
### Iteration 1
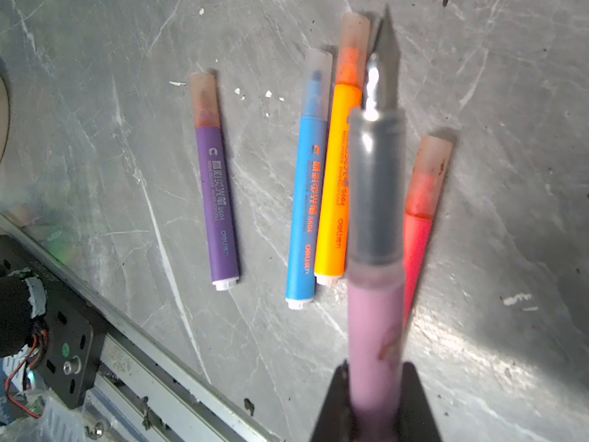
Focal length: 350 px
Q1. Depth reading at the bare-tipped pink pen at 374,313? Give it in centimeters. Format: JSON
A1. {"answer_cm": 7}

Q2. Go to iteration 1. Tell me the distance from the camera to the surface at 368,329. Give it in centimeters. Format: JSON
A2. {"answer_cm": 7}


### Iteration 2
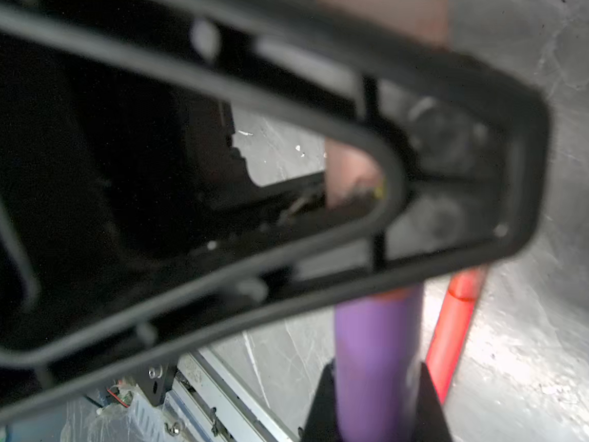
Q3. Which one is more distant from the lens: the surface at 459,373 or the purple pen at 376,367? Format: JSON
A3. {"answer": "surface at 459,373"}

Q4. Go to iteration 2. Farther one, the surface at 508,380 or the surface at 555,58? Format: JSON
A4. {"answer": "surface at 508,380"}


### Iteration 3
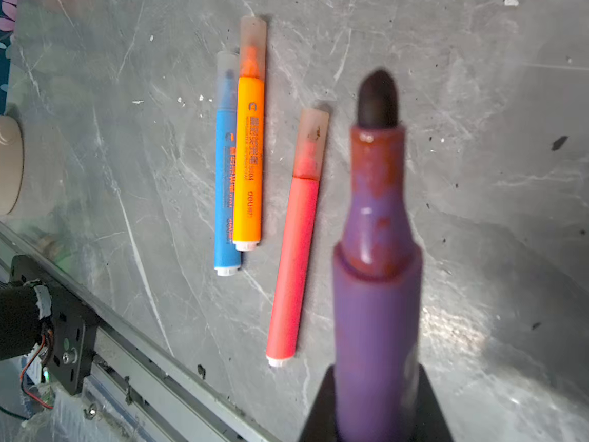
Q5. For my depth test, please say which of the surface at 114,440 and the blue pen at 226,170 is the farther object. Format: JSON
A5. {"answer": "surface at 114,440"}

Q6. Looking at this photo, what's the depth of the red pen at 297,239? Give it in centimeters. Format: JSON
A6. {"answer_cm": 19}

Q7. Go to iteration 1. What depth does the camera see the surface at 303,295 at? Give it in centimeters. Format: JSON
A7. {"answer_cm": 19}


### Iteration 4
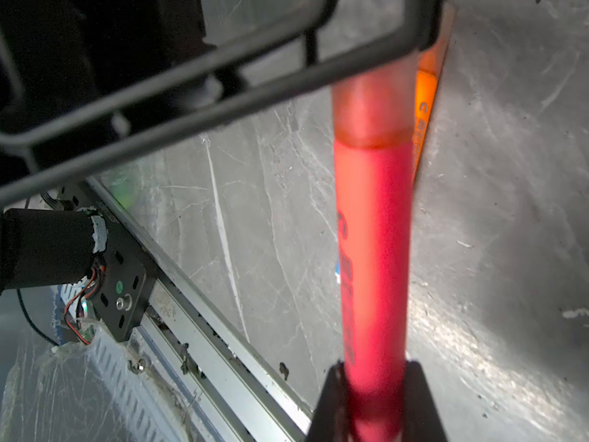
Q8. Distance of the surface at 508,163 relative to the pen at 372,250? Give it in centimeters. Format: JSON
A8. {"answer_cm": 12}

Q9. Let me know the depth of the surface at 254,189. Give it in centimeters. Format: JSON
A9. {"answer_cm": 26}

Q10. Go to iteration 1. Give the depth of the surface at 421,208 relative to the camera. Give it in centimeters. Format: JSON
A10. {"answer_cm": 15}

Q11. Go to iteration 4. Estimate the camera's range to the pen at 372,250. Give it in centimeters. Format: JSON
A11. {"answer_cm": 7}

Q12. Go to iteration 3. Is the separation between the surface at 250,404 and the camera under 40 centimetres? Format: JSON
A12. {"answer": true}

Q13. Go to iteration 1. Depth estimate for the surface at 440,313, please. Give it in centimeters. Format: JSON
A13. {"answer_cm": 16}

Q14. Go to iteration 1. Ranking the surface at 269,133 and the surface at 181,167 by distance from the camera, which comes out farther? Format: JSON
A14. {"answer": "surface at 181,167"}

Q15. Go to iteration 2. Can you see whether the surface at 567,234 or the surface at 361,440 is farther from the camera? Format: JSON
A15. {"answer": "surface at 567,234"}

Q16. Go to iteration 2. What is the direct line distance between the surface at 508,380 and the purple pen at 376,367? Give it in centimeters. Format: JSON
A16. {"answer_cm": 15}

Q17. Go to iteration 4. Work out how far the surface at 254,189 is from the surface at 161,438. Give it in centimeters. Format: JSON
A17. {"answer_cm": 19}

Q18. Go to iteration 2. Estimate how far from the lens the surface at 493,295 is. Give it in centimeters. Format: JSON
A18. {"answer_cm": 16}

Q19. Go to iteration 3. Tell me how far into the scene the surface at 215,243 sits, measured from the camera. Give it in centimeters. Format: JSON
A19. {"answer_cm": 24}

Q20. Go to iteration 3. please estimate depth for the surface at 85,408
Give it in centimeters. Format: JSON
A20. {"answer_cm": 37}

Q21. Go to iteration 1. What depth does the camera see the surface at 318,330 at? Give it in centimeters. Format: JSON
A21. {"answer_cm": 20}

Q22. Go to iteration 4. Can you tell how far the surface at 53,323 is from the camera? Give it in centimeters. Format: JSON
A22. {"answer_cm": 44}

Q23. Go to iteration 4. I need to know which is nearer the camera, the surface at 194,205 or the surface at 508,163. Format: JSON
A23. {"answer": "surface at 508,163"}

